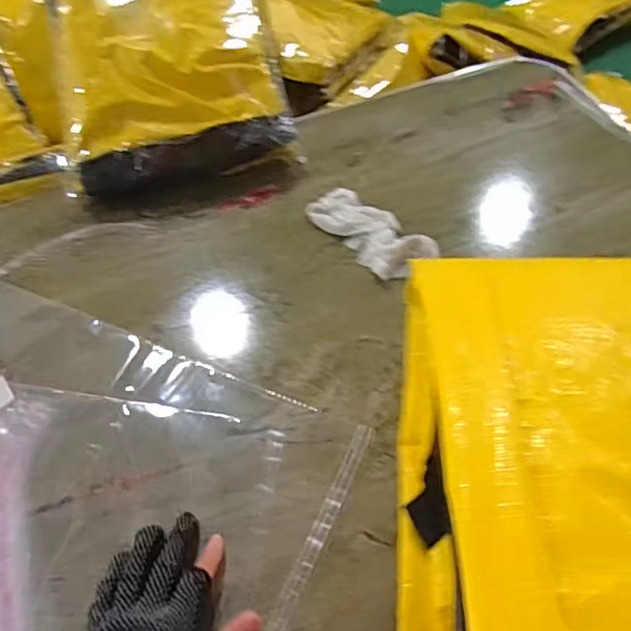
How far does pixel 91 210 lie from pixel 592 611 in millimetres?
592

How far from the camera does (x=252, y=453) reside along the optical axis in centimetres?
46.5

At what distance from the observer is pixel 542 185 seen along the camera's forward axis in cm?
65.2

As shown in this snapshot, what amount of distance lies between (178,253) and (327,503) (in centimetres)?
30.4

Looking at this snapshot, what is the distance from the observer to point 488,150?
690 mm

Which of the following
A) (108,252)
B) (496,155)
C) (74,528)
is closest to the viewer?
(74,528)

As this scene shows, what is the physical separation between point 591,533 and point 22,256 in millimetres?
576

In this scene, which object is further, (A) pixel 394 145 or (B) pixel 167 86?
(A) pixel 394 145

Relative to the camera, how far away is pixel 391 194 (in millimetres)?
649

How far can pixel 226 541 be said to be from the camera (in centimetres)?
42.4

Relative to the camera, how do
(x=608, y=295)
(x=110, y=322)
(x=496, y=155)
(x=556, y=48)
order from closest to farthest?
1. (x=608, y=295)
2. (x=110, y=322)
3. (x=496, y=155)
4. (x=556, y=48)

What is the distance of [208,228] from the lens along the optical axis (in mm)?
616

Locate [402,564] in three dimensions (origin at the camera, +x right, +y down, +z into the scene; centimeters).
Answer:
(5.4, 15.6, 35.4)

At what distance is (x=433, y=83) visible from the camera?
77.1 centimetres

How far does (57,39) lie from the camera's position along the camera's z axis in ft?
2.168

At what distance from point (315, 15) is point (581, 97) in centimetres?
41.6

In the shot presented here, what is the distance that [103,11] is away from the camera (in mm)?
641

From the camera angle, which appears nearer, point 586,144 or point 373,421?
point 373,421

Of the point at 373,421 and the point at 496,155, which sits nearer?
the point at 373,421

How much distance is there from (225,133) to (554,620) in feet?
1.762

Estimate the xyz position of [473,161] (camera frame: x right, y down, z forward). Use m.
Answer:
(0.176, -0.171, 0.681)

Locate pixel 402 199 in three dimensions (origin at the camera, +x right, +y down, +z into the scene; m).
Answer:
(0.093, -0.124, 0.645)

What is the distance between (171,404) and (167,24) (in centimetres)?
42.1
